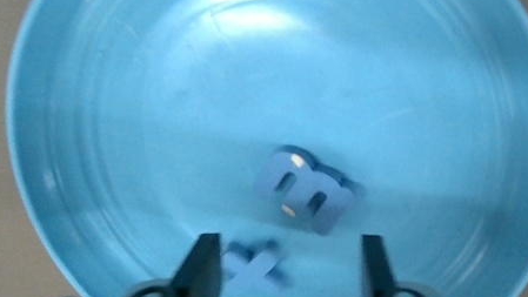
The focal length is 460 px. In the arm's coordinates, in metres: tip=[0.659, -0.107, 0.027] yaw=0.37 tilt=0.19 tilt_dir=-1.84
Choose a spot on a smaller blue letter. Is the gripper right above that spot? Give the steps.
Smaller blue letter: at (254, 262)
Spot straight below the gripper: (300, 234)
Gap right in the picture ≈ -0.020 m
Gap up in the picture ≈ -0.013 m
Picture right, in the arm's axes = (cos(yaw), sin(yaw)) = (cos(0.37), sin(0.37)) = (0.932, 0.362)
Picture up, in the arm's axes = (-sin(yaw), cos(yaw)) = (-0.362, 0.932)
Move = gap right × picture right + gap up × picture up = -0.020 × (0.932, 0.362) + (-0.013) × (-0.362, 0.932) = (-0.014, -0.019) m
Target = tip + move = (0.659, -0.107) + (-0.014, -0.019) = (0.645, -0.126) m
Distance to move = √((-0.014)² + (-0.019)²) = 0.024 m
Lined up (within 0.02 m)? 0.024 ≥ 0.02, so no
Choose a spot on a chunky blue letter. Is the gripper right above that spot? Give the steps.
Chunky blue letter: at (305, 189)
Spot straight below the gripper: (300, 234)
Gap right in the picture ≈ 0.003 m
Gap up in the picture ≈ 0.025 m
Picture right, in the arm's axes = (cos(yaw), sin(yaw)) = (cos(0.37), sin(0.37)) = (0.932, 0.362)
Picture up, in the arm's axes = (-sin(yaw), cos(yaw)) = (-0.362, 0.932)
Move = gap right × picture right + gap up × picture up = 0.003 × (0.932, 0.362) + 0.025 × (-0.362, 0.932) = (-0.006, 0.024) m
Target = tip + move = (0.659, -0.107) + (-0.006, 0.024) = (0.653, -0.083) m
Distance to move = √((-0.006)² + 0.024²) = 0.025 m
Lined up (within 0.02 m)? 0.025 ≥ 0.02, so no
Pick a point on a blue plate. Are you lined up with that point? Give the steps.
Blue plate: at (149, 27)
Spot straight below the gripper: (300, 234)
Gap right in the picture ≈ -0.055 m
Gap up in the picture ≈ 0.087 m
Picture right, in the arm's axes = (cos(yaw), sin(yaw)) = (cos(0.37), sin(0.37)) = (0.932, 0.362)
Picture up, in the arm's axes = (-sin(yaw), cos(yaw)) = (-0.362, 0.932)
Move = gap right × picture right + gap up × picture up = -0.055 × (0.932, 0.362) + 0.087 × (-0.362, 0.932) = (-0.083, 0.061) m
Target = tip + move = (0.659, -0.107) + (-0.083, 0.061) = (0.576, -0.046) m
Distance to move = √((-0.083)² + 0.061²) = 0.103 m
Lined up (within 0.02 m)? 0.103 ≥ 0.02, so no
